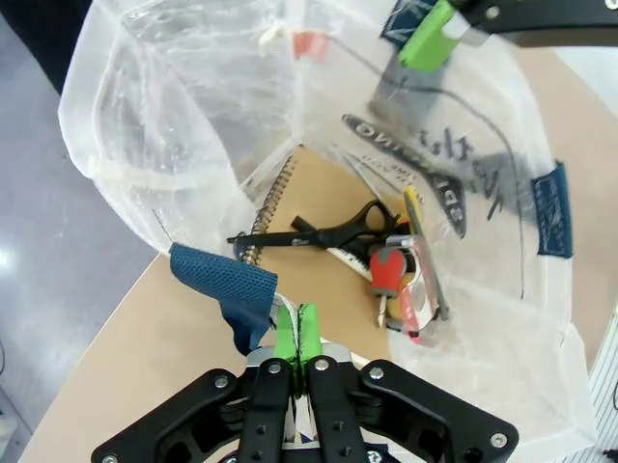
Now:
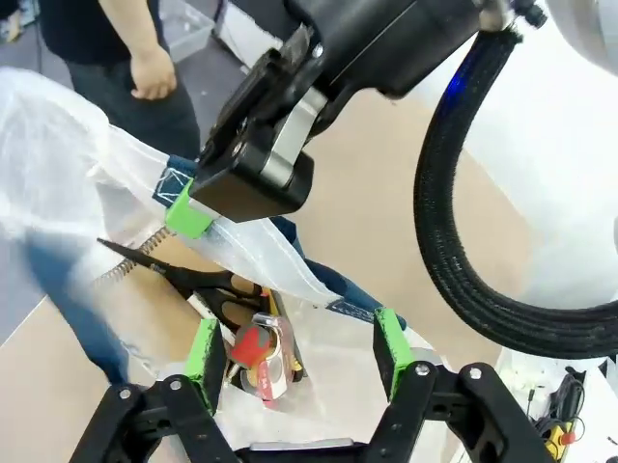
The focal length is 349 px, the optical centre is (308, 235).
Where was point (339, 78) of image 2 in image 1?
moved
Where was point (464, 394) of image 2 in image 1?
on the gripper
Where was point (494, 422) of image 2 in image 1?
on the gripper
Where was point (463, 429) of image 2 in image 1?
on the gripper
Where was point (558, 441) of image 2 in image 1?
out of view
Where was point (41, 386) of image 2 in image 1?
[161, 344]
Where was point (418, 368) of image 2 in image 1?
on the gripper
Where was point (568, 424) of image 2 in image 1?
out of view
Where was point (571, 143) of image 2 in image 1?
out of view
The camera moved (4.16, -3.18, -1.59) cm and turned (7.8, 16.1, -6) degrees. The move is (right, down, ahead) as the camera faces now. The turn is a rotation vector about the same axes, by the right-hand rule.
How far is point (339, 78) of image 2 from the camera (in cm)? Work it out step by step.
Match in image 1: it moved, so can't triangulate
Depth by eye: about 10.3 cm
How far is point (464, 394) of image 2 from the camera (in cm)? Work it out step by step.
Match in image 1: it moves with the camera, so can't triangulate
Depth by eye: about 8.9 cm
